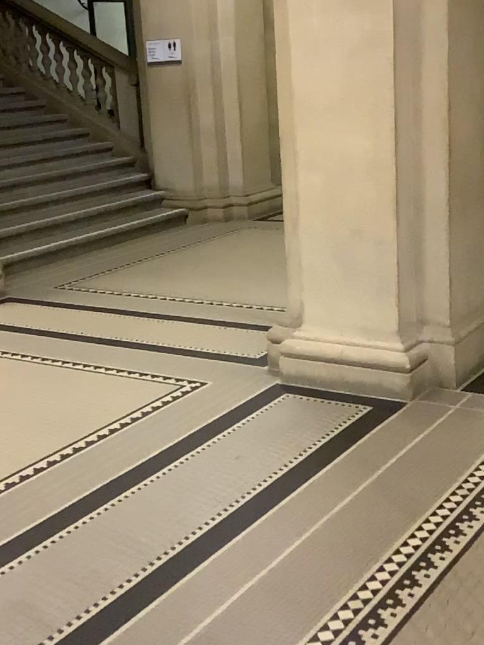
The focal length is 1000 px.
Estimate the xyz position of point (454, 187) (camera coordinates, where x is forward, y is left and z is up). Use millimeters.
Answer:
(4700, -996, 635)

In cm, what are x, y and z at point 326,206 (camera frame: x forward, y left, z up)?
(476, -40, 55)

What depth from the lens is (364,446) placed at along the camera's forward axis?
4175 mm

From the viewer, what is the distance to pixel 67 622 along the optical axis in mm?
3008

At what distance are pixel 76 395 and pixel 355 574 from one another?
2171mm

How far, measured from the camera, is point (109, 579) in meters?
3.24

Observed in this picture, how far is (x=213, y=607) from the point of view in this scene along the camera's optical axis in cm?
305

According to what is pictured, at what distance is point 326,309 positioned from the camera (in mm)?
4936

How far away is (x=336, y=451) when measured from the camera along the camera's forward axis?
4134 millimetres

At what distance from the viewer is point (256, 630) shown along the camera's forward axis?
9.57 ft

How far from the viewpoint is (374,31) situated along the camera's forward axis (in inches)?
174

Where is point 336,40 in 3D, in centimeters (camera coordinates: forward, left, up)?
(450, -43, 128)

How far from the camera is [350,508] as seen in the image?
3.64 metres
